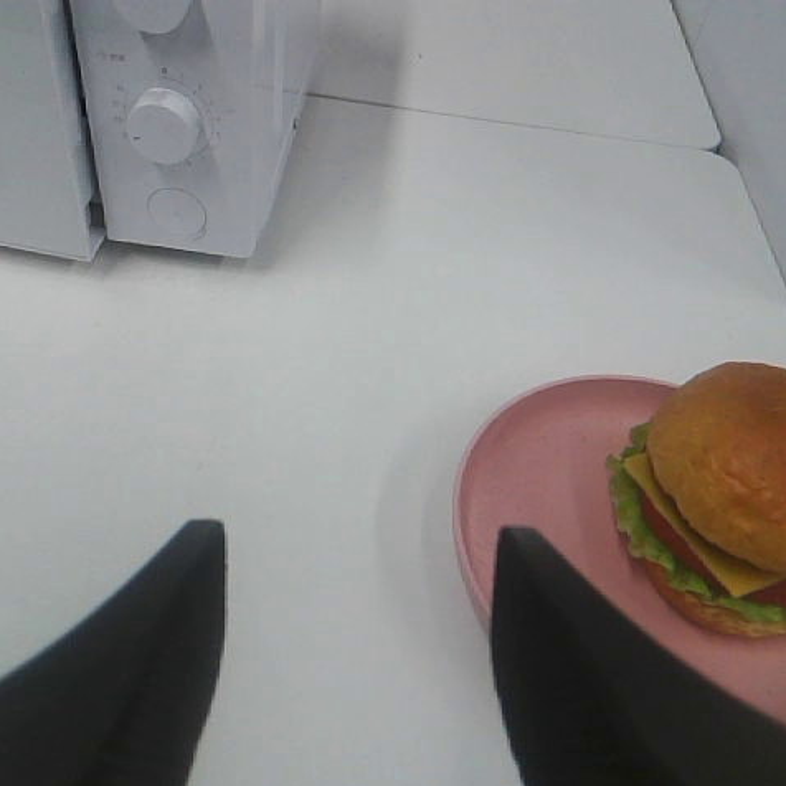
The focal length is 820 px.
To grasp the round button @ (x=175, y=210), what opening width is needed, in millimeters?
roughly 35 millimeters
